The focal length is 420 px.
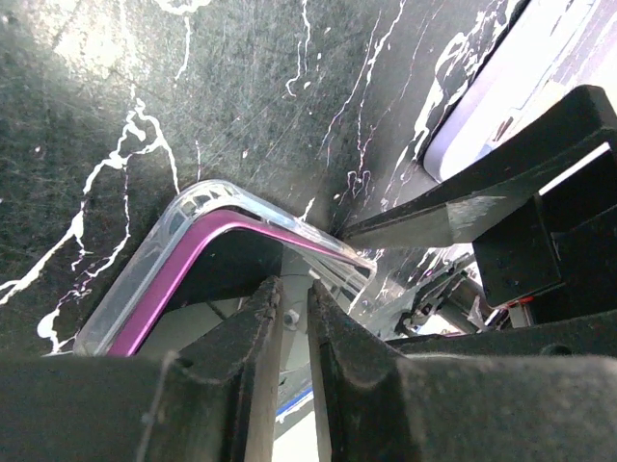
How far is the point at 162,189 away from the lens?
4.46 inches

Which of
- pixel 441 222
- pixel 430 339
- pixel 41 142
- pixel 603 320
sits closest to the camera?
pixel 41 142

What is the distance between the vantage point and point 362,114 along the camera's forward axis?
16.5 cm

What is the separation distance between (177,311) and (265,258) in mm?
34

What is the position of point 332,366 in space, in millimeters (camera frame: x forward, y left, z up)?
(71, -4, -23)

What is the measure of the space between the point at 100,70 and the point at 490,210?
17.0 centimetres

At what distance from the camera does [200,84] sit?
10.3 cm

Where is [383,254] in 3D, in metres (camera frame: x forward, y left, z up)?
(0.282, -0.050, -0.016)

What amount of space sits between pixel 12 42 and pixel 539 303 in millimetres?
209

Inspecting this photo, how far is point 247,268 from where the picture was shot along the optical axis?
0.136 meters

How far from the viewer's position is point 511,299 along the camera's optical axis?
0.200 metres

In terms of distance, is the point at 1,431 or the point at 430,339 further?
the point at 430,339

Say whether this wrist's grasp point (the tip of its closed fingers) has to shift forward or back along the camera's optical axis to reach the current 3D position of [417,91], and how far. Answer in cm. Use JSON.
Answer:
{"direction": "forward", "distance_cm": 3.8}

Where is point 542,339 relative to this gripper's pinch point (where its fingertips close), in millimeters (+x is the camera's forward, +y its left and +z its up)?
(0, -89, -20)

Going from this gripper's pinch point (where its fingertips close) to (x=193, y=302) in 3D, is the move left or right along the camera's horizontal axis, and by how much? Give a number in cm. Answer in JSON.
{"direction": "left", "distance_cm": 2.9}

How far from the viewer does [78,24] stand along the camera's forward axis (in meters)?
0.076

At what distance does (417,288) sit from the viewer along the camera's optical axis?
44.0 cm

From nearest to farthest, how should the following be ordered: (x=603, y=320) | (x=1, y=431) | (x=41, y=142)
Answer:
(x=1, y=431) < (x=41, y=142) < (x=603, y=320)

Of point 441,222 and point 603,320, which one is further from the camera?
point 441,222

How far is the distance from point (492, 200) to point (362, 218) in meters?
0.065

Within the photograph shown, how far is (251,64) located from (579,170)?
5.95 inches

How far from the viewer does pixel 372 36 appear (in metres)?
0.141

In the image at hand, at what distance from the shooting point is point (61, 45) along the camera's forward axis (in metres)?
0.076

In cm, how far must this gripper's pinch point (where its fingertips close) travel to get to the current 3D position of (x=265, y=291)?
2.6

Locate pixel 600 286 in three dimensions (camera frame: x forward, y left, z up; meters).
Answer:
(0.157, -0.109, -0.021)

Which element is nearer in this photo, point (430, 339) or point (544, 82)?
point (430, 339)

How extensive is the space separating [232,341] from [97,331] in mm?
56
